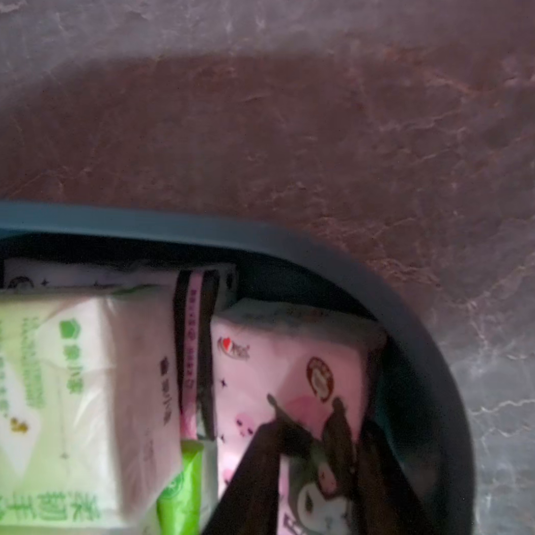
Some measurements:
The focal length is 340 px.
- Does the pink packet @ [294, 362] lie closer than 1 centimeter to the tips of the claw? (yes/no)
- no
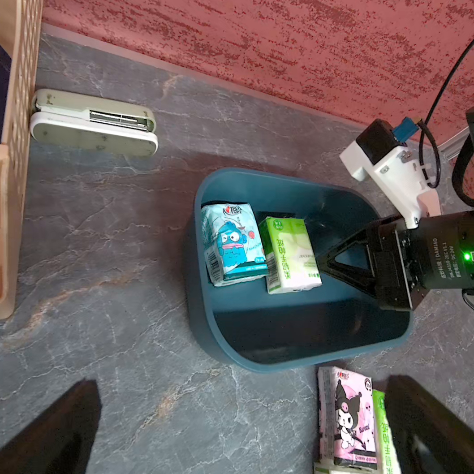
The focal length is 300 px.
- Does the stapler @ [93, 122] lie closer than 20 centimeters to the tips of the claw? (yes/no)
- no
